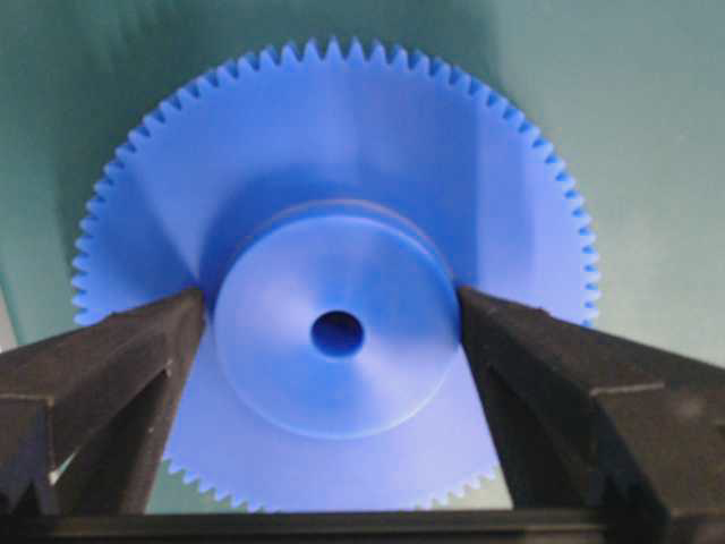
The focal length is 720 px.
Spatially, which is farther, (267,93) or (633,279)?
(633,279)

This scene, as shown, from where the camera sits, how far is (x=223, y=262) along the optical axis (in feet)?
0.569

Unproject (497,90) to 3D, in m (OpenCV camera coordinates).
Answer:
(0.036, -0.043, 0.173)

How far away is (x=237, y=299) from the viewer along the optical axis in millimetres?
167

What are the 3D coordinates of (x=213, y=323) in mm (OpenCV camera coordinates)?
(-33, 14, 175)

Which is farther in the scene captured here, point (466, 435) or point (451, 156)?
point (466, 435)

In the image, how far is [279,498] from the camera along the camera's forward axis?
196mm

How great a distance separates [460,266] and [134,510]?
0.091 meters

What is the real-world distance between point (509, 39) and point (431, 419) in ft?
0.315

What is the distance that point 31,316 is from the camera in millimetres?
193

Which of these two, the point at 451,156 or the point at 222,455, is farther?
the point at 222,455

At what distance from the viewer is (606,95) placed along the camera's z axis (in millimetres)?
174

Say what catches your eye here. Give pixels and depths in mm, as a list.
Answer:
- large gear (341, 227): 163 mm

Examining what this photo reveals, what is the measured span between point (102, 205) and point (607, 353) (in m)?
0.117

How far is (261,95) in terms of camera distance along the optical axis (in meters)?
0.162

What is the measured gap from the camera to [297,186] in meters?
0.168

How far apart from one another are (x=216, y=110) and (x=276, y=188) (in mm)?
22

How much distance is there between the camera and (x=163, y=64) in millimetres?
170
